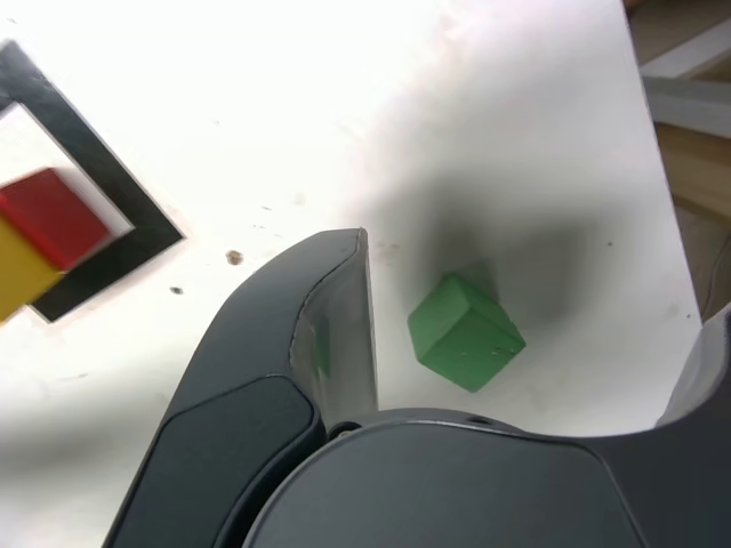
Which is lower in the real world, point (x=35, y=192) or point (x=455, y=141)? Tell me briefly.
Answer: Of point (x=35, y=192) and point (x=455, y=141), point (x=455, y=141) is lower.
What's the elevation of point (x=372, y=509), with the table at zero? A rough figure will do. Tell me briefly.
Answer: Relative to the table, the height of point (x=372, y=509) is 18 centimeters.
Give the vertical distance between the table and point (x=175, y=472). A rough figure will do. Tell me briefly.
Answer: Measured up from the table, point (x=175, y=472) is at 17 centimeters.
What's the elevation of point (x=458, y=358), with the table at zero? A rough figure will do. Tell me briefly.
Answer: Point (x=458, y=358) is 4 centimeters above the table.
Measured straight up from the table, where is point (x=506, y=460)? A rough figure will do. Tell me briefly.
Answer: Relative to the table, the height of point (x=506, y=460) is 18 centimeters.
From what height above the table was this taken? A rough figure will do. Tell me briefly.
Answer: The camera is 22 centimeters above the table.
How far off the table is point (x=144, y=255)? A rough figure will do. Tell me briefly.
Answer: Relative to the table, the height of point (x=144, y=255) is 0 centimeters.
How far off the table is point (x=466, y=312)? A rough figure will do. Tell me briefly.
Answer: Relative to the table, the height of point (x=466, y=312) is 4 centimeters.
